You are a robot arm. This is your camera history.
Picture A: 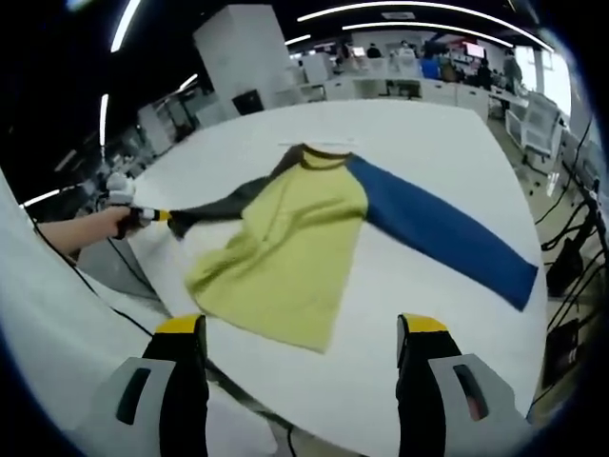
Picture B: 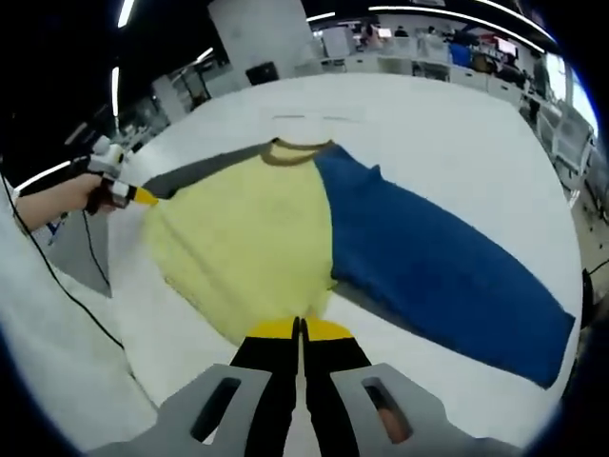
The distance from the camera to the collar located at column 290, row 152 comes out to 12.5 inches.
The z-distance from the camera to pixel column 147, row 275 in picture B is 9.2 inches.
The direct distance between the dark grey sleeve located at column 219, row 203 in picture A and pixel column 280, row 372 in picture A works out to 15.9 inches.
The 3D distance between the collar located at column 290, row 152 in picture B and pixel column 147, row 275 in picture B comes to 11.9 inches.
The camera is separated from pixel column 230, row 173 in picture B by 12.9 inches.
